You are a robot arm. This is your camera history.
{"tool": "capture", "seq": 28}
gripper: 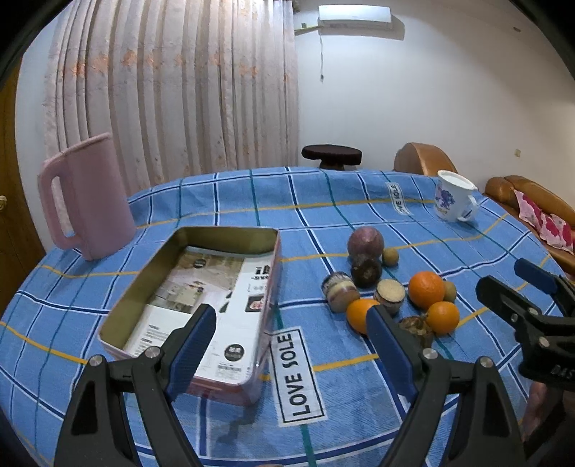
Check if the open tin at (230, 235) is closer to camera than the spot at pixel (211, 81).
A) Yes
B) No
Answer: A
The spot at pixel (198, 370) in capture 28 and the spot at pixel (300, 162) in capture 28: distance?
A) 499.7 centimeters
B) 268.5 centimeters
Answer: B
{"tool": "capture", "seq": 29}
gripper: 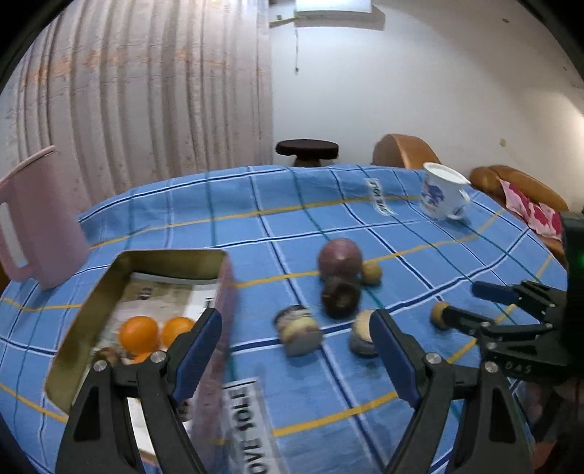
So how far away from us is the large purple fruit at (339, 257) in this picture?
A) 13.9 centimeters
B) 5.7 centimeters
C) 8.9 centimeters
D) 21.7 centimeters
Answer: D
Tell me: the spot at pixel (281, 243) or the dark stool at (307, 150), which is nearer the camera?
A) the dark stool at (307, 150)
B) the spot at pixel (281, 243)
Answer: B
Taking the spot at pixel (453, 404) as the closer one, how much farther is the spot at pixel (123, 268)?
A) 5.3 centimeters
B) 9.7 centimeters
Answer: B
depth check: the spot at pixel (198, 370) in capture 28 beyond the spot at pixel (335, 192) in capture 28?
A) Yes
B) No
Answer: B
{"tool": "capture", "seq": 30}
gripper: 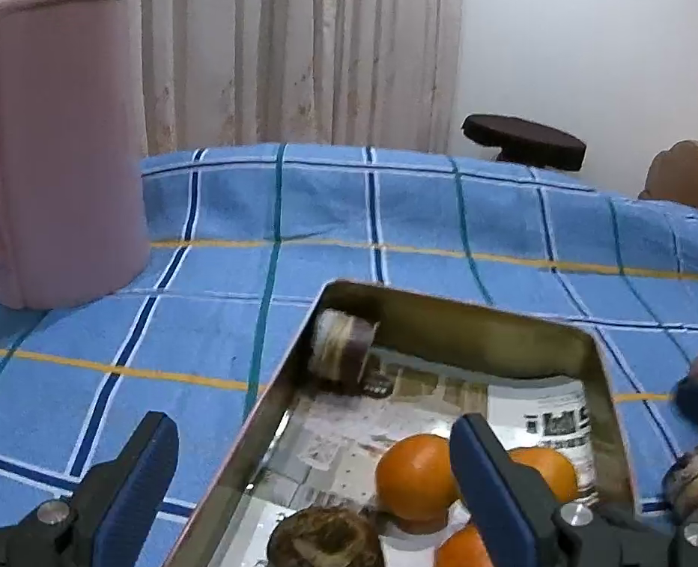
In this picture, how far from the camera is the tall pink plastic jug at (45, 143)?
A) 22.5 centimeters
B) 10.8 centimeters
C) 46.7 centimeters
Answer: A
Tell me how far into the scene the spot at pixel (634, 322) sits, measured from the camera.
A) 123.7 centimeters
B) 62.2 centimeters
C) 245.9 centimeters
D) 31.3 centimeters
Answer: D
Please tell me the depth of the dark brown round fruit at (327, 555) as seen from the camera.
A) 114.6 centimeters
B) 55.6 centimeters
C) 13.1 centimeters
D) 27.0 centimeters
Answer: C
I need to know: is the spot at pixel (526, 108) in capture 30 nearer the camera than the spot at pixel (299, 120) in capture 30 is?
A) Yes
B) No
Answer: B
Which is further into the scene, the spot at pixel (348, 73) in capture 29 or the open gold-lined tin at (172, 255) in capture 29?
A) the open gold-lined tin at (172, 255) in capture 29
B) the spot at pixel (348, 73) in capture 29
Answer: B
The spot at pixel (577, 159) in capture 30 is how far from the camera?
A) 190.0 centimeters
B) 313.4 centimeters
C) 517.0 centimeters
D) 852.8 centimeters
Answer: A
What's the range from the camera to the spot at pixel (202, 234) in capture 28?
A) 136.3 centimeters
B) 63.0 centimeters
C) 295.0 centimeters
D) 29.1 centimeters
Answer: D
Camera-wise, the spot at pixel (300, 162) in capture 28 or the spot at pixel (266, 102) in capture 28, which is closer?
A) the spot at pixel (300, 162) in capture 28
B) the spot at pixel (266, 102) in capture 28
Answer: B
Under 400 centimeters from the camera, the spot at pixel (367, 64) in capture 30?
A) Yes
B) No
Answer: A
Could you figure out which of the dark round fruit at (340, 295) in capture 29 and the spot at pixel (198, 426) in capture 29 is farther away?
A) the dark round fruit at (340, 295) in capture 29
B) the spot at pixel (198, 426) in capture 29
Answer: A
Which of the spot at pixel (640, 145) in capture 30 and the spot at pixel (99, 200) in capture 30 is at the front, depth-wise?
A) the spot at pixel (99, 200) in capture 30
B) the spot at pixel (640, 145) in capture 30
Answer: A
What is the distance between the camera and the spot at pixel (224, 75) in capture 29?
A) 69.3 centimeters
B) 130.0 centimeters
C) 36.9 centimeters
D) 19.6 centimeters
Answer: B
